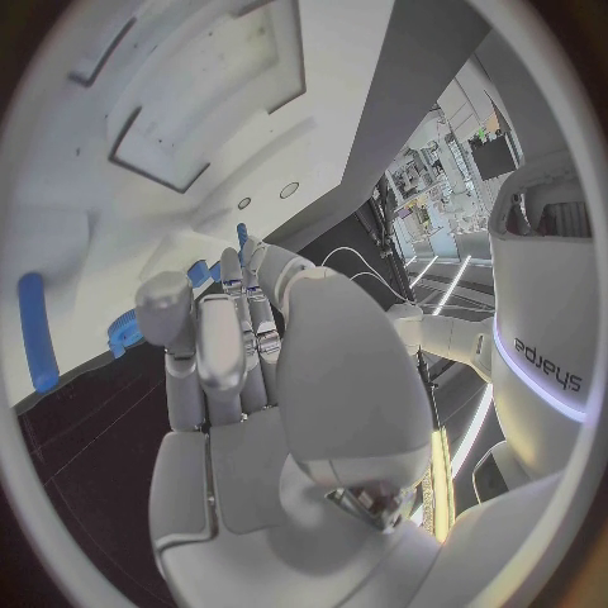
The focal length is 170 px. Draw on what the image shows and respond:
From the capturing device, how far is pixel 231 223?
0.489 feet

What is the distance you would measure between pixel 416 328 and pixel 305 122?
48.9 centimetres

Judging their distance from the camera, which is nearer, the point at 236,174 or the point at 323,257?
the point at 236,174

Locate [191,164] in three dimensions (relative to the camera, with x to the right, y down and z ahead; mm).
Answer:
(-44, -46, 54)

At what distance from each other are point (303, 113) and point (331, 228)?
613 mm

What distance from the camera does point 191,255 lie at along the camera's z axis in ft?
0.485

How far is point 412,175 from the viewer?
2536mm

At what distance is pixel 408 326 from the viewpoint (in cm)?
41.9

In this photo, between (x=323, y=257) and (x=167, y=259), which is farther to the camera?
(x=323, y=257)

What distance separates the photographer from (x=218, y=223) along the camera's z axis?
134mm

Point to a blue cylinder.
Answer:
(36, 332)

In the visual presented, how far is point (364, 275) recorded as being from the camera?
0.656m

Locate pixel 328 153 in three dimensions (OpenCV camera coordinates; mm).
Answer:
(31, -120, 144)

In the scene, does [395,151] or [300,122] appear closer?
[300,122]

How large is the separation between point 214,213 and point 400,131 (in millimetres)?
257

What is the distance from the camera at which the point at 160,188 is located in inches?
2.54

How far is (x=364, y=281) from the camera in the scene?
2.156 ft

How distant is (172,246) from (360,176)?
305mm
